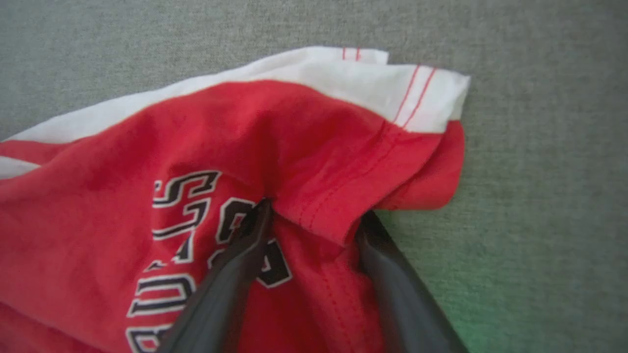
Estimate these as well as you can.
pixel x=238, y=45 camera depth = 11.4 centimeters.
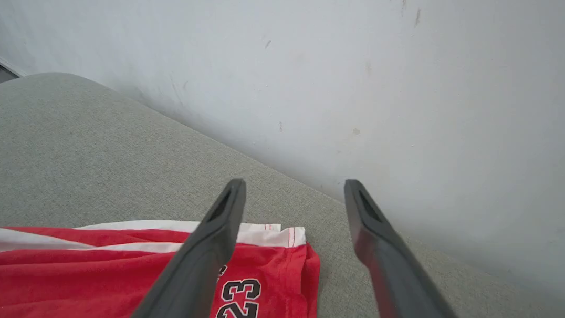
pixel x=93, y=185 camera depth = 30.9 centimeters.
